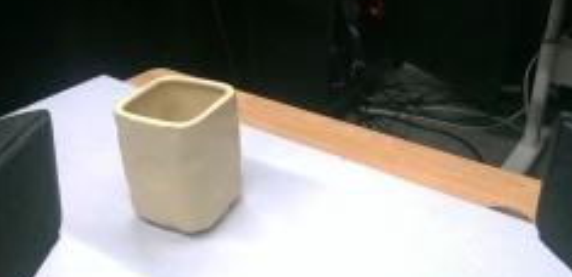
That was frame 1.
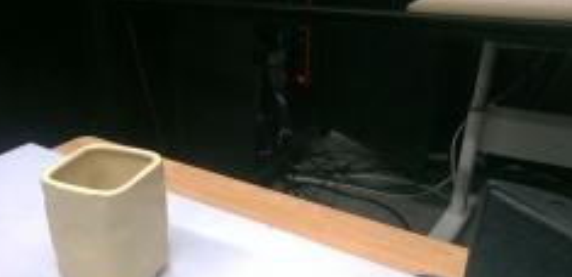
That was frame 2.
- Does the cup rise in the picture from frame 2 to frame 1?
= yes
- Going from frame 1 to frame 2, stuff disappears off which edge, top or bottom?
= bottom
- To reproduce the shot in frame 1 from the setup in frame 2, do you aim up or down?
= down
